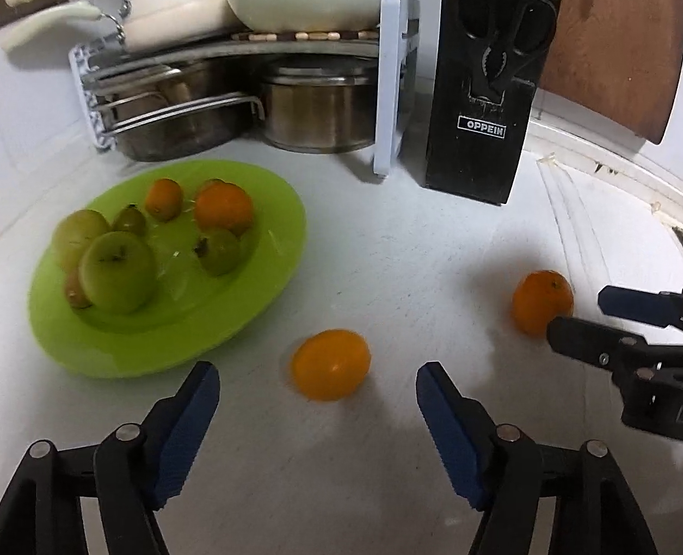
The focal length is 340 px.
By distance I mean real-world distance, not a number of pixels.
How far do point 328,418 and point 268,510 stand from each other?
54 mm

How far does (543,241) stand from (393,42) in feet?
0.657

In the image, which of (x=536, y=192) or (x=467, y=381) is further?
(x=536, y=192)

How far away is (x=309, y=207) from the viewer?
267 mm

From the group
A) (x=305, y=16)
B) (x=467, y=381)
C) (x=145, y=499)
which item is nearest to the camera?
(x=145, y=499)

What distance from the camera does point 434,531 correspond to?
0.112 m

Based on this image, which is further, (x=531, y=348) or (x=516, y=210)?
(x=516, y=210)

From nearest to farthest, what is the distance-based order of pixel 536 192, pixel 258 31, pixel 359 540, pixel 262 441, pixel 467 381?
pixel 359 540, pixel 262 441, pixel 467 381, pixel 258 31, pixel 536 192

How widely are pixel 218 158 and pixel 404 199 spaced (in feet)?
0.681

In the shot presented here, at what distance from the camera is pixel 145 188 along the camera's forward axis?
266mm

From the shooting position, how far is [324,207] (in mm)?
267

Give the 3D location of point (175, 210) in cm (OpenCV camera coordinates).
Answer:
(-13.2, -5.4, 24.2)

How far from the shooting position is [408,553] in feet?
0.345

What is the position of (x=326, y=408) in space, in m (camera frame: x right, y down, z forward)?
(-0.007, 0.064, 0.154)

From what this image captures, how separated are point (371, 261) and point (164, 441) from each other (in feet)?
0.586

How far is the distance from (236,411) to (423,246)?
0.167 metres

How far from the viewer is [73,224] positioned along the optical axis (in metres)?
0.174

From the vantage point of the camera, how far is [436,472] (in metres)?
0.132

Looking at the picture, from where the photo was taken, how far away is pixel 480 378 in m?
0.166

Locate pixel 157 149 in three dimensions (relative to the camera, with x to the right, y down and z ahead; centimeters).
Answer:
(-20.7, -14.7, 32.0)

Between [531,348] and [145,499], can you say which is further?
[531,348]

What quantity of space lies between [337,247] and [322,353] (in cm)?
10.4

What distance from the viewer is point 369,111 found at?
31.4cm
